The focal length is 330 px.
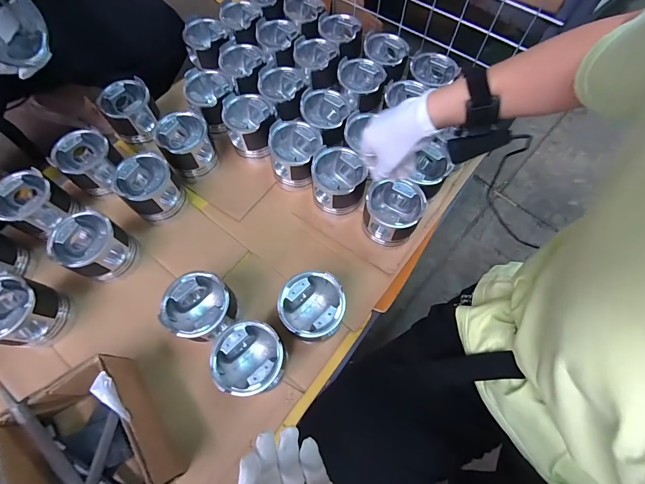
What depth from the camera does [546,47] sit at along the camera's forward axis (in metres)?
0.331

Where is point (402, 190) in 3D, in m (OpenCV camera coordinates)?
(0.136, -0.088, 0.557)

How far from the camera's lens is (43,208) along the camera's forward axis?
0.561 meters

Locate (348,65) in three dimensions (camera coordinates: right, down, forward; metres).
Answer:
(0.054, -0.367, 0.677)

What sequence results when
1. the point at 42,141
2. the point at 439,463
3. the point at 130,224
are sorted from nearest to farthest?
the point at 439,463 → the point at 130,224 → the point at 42,141

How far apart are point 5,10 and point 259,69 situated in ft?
1.253

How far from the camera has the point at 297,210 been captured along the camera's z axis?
65.3cm

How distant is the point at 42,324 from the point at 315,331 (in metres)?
0.428

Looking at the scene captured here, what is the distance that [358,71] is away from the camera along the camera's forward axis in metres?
0.689

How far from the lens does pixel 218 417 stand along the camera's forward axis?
50.9cm

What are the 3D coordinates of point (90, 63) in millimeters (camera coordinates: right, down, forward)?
(-502, -386, 705)

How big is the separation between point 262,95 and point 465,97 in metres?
0.419

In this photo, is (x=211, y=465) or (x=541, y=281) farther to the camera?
(x=211, y=465)

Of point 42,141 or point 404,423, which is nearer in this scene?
point 404,423

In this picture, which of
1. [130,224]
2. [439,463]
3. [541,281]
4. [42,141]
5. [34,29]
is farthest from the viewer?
[42,141]

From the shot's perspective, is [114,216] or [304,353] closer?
[304,353]

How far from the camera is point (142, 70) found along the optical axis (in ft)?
2.456

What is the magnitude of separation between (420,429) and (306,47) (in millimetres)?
754

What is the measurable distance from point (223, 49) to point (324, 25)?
23.5 centimetres

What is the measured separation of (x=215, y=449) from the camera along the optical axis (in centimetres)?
49.0

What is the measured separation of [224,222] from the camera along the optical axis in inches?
25.18

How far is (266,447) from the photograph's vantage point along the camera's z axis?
0.251m

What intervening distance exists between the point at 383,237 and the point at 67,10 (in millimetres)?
786
